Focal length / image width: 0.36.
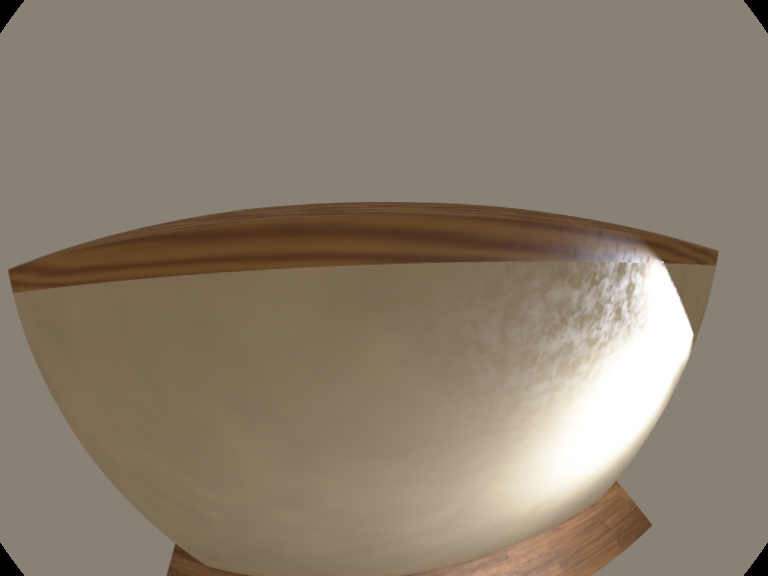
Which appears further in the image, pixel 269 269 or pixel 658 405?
pixel 658 405

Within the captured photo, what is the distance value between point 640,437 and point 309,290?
8.381ft

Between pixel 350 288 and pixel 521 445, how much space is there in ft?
2.978

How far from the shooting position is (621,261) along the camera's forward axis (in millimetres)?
674

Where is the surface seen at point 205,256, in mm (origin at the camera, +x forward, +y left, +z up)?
(505, 380, 67)

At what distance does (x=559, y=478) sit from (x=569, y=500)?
2.344ft

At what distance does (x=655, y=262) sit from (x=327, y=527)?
5.814 ft

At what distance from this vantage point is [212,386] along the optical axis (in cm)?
60.2

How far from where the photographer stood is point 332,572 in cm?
118.6

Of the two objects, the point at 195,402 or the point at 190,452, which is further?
the point at 190,452

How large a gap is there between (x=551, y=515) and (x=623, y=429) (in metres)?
0.973

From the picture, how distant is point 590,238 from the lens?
62.7 centimetres

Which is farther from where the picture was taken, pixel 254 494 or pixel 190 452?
pixel 254 494

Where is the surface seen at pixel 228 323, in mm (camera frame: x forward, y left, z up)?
(558, 352, -80)

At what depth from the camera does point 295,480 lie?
755mm

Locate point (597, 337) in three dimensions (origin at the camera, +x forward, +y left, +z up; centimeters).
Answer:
(75.3, -74.0, -17.1)

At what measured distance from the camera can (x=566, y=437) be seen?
92.9 cm

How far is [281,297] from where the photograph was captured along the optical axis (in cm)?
55.9

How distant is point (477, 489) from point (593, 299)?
0.903 meters

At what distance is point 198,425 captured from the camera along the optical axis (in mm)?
637

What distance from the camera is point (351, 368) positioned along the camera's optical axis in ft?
2.087

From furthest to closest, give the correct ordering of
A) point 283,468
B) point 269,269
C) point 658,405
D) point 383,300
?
point 658,405 > point 283,468 > point 383,300 > point 269,269

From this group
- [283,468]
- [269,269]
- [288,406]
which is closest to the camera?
[269,269]
